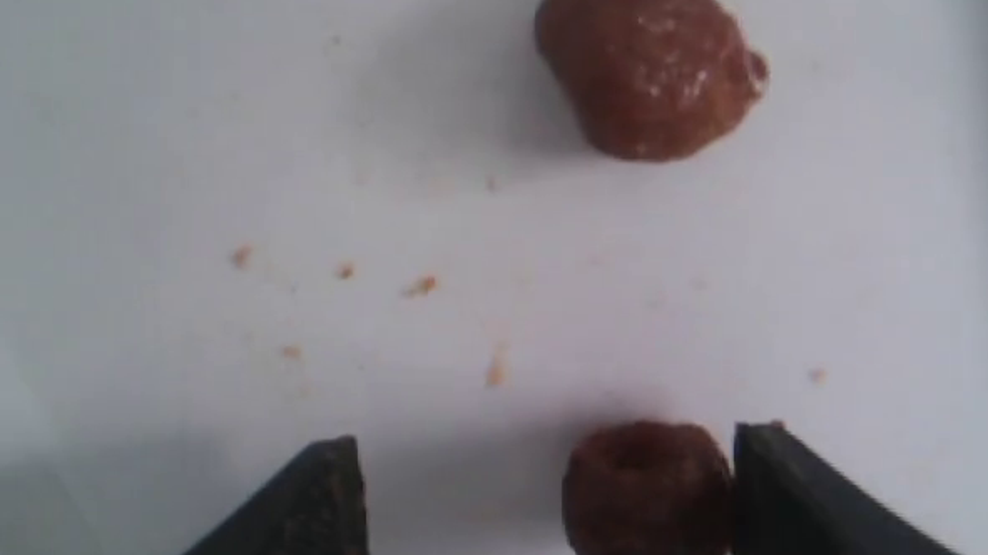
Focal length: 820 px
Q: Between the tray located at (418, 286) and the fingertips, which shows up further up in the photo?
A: The tray located at (418, 286) is further up in the photo.
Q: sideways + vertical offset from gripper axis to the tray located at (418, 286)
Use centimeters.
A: Aligning the claw with the tray located at (418, 286) in the gripper's own frame takes 2.0 cm left and 2.4 cm up.
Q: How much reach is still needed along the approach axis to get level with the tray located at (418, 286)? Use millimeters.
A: Around 21 mm to go.
